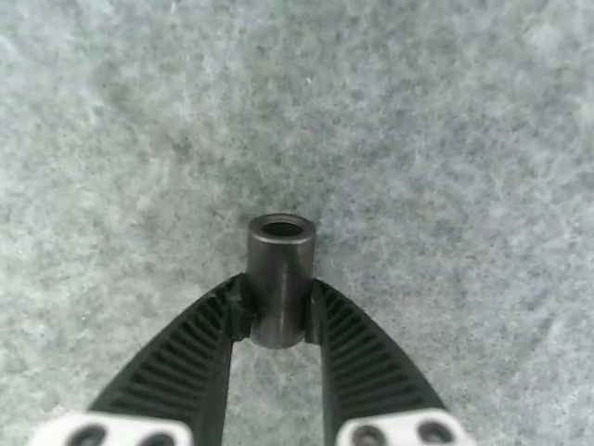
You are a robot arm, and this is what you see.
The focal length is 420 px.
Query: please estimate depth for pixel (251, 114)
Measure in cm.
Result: About 12.5 cm from the camera.
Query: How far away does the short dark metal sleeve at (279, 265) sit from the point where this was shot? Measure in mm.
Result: 112 mm.
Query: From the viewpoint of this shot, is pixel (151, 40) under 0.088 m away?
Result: no
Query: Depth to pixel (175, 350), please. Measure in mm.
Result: Around 96 mm.
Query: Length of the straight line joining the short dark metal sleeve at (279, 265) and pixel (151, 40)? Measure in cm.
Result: Straight line: 7.5 cm.
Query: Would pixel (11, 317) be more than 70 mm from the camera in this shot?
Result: yes
